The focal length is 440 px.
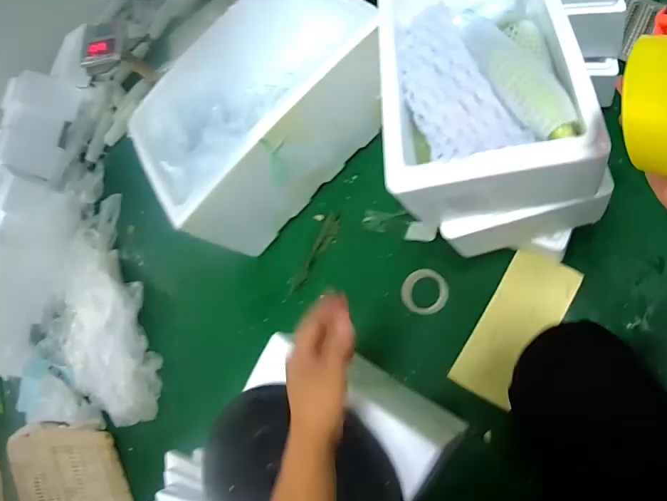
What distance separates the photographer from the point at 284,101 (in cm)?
85.1

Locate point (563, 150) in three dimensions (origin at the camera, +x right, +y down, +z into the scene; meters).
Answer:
(0.242, -0.109, 0.415)

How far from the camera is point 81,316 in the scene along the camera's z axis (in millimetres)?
1278

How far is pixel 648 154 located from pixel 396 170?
0.934 feet

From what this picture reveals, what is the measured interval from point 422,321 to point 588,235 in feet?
1.26

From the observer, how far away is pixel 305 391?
41.4 centimetres

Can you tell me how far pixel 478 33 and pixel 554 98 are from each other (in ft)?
0.51

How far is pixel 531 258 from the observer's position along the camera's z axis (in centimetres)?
77.8

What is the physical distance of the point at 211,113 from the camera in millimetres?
1125

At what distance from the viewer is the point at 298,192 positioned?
3.364ft

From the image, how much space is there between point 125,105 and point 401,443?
5.312ft

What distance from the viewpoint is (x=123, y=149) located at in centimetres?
159.4

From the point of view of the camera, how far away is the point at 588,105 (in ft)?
1.33

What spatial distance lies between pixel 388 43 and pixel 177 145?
2.400 feet

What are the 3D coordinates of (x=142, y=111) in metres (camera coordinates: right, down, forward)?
(-0.528, -0.362, 1.058)

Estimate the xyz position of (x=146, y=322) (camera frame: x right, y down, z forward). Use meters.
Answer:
(-0.588, 0.216, 1.258)

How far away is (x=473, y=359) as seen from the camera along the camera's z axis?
814 millimetres

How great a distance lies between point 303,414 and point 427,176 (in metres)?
0.29
